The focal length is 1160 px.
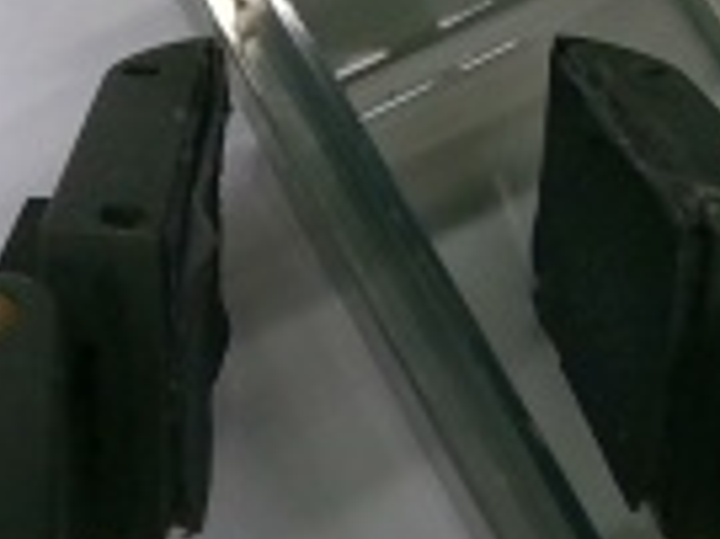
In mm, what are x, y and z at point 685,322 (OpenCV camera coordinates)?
(18, 3, 65)

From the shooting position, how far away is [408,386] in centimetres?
10.9

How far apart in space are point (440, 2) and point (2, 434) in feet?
0.217

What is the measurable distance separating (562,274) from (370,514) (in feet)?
0.109

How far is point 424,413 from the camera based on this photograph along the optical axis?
4.25 inches

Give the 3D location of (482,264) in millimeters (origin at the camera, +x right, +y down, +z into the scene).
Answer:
(11, -1, 112)

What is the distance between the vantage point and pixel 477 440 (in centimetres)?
7.6

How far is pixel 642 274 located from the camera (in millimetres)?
70

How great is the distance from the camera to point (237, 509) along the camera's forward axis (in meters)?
0.106

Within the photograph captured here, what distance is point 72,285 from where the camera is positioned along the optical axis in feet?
0.207

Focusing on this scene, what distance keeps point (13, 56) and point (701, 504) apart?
77mm

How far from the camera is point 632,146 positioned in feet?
0.238

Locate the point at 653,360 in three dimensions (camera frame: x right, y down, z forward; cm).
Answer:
(1.7, 0.5, 6.9)

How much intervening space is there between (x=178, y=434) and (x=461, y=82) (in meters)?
0.058

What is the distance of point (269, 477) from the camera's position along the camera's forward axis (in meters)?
0.107

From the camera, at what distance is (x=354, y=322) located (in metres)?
0.111
